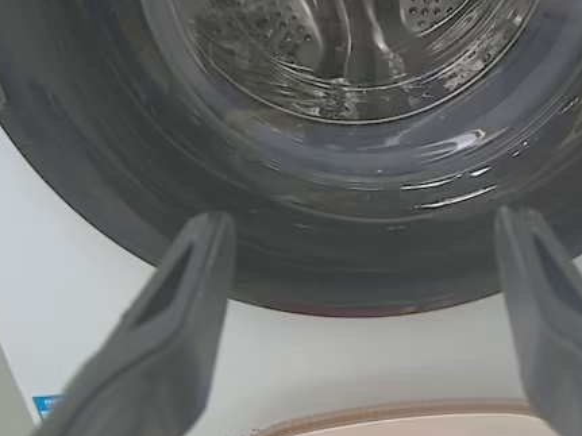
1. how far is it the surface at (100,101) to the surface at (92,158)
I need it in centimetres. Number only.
3.5
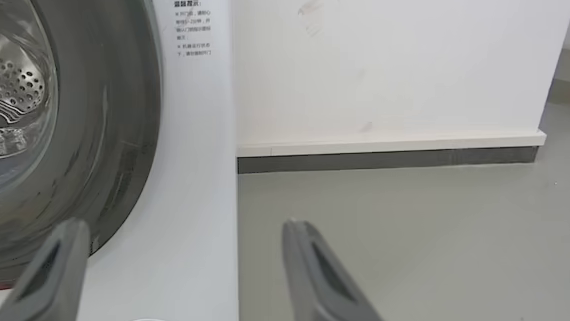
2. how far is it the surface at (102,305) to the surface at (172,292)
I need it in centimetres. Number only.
9.2
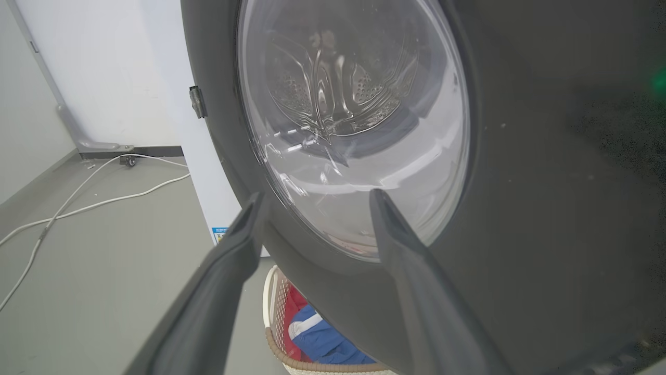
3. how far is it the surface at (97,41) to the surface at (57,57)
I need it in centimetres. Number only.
16.4
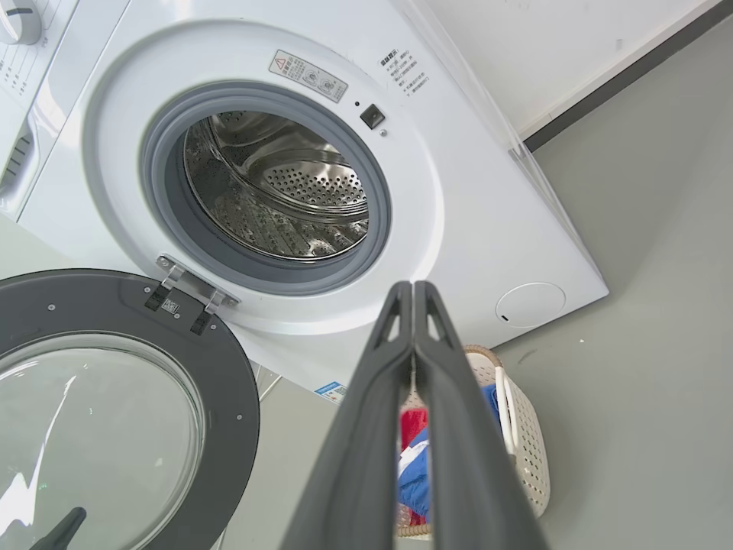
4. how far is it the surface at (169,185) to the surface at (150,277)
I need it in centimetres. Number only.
16.7
